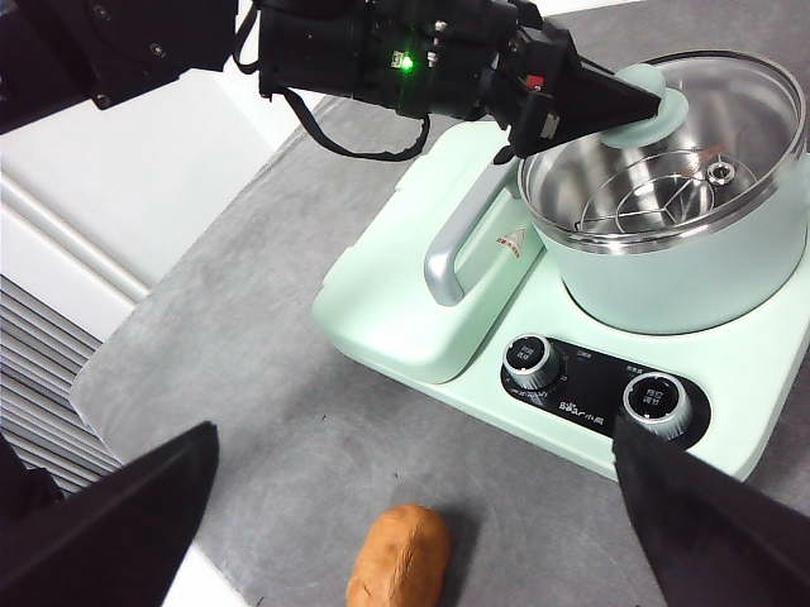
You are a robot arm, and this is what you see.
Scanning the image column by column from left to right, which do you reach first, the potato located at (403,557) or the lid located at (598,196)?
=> The potato
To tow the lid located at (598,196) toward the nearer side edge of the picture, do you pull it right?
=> Yes
